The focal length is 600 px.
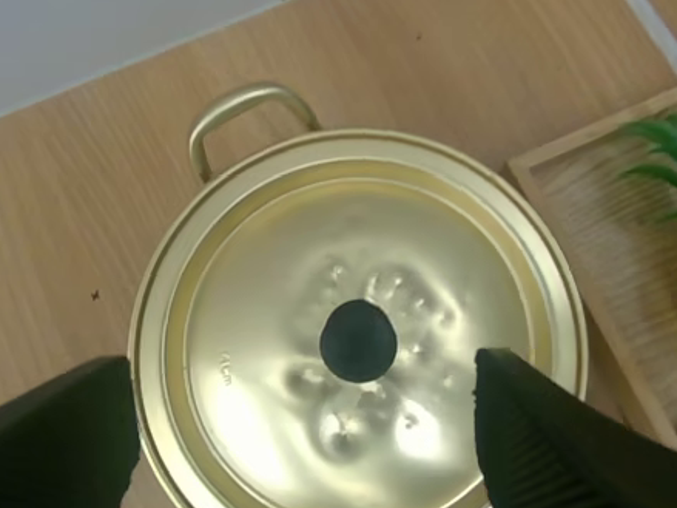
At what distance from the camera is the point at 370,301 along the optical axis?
0.740 feet

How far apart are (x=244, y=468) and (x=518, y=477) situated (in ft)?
0.480

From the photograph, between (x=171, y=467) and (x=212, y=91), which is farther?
(x=212, y=91)

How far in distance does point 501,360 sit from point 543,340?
0.127 metres

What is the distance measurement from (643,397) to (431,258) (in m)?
0.124

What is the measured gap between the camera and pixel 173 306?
232 millimetres

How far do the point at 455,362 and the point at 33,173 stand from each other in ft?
0.819

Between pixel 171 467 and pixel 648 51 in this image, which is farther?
pixel 648 51

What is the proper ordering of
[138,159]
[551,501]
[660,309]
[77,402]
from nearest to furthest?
[551,501]
[77,402]
[660,309]
[138,159]

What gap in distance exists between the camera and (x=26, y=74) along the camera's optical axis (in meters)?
0.322

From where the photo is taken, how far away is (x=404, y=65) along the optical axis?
13.40 inches

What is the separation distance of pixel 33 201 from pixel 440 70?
0.767 ft

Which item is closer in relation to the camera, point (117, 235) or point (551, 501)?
point (551, 501)

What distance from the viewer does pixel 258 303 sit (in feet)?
0.754

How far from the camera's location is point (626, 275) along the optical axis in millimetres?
294

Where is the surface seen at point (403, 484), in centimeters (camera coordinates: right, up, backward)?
(2.3, -8.2, -21.3)

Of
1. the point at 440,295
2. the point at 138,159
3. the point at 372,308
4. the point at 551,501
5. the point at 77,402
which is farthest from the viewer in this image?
the point at 138,159

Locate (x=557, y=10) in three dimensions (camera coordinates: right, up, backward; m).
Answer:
(0.130, 0.145, -0.345)

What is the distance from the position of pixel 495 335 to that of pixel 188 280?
4.70 inches

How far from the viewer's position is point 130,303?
1.019 feet

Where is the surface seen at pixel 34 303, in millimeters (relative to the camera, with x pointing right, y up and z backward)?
(-154, -25, -312)

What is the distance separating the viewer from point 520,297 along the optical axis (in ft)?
0.756

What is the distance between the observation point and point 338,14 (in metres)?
0.351
